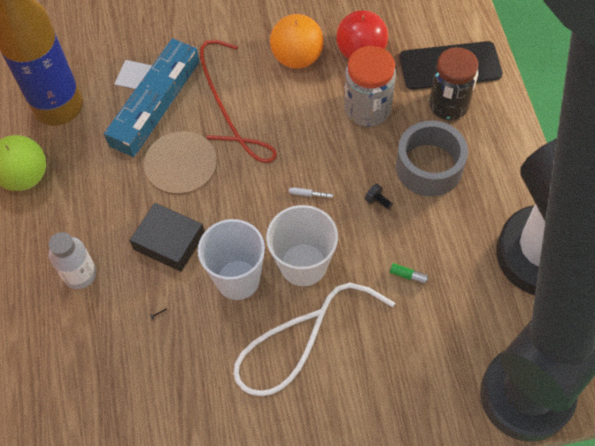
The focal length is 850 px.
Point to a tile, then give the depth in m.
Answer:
[132, 74], 1.310 m

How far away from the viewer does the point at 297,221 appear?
112.5 cm

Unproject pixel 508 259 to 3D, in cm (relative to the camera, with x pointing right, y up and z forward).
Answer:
(27.6, -4.8, 111.5)

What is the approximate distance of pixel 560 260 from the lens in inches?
28.34

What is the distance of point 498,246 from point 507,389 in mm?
207

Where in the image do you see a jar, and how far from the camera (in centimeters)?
[453, 83], 118.0 centimeters

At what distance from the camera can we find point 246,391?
3.521 ft

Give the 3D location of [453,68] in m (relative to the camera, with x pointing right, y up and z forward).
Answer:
(0.216, 0.213, 1.177)

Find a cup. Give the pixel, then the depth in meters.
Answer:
[233,257], 1.149 meters

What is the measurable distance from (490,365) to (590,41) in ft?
2.05

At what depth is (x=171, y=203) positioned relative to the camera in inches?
47.51

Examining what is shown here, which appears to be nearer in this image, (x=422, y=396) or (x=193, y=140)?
(x=422, y=396)

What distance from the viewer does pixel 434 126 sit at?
1.20m

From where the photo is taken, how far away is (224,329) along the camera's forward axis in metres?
1.12

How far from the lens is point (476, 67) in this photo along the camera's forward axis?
1.18 m

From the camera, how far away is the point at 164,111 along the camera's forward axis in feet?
4.18

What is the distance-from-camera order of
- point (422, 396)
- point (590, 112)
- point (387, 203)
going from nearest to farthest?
point (590, 112) → point (422, 396) → point (387, 203)

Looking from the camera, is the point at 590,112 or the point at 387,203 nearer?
the point at 590,112

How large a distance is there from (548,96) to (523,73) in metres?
0.09

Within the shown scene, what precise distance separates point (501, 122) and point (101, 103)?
23.51 inches
